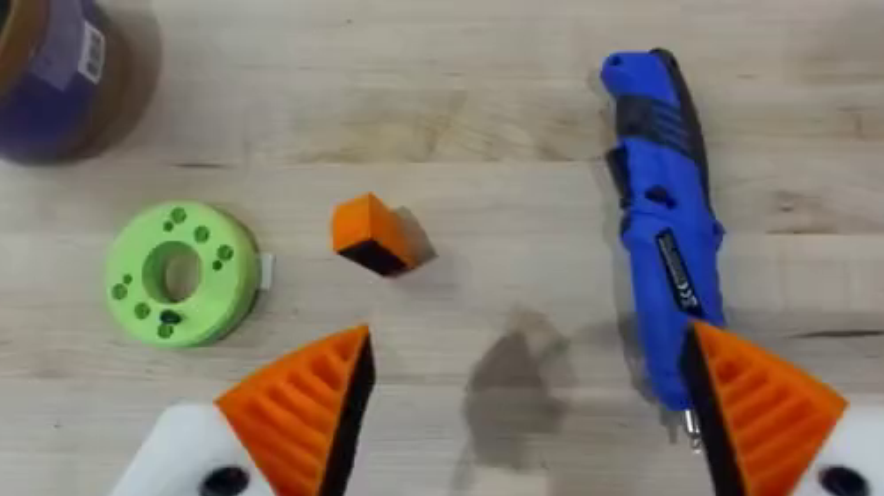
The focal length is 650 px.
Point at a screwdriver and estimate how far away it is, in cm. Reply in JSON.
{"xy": [658, 158], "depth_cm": 35.5}
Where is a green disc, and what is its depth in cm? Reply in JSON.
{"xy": [181, 231], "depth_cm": 38.8}
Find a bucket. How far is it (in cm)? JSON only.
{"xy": [23, 116], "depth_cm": 35.6}
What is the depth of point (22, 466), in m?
0.402
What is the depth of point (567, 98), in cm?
40.1
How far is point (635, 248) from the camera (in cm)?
35.6
